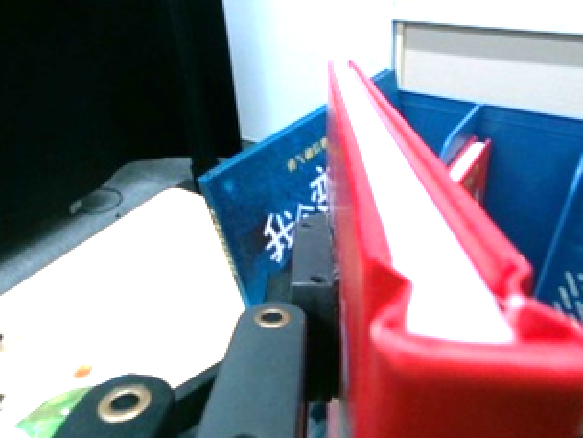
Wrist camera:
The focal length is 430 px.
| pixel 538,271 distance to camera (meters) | 0.38 |
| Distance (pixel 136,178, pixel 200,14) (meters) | 0.87 |
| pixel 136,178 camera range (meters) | 2.07 |
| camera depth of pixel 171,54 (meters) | 1.58 |
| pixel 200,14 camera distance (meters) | 1.50 |
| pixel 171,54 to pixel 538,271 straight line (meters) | 1.50 |
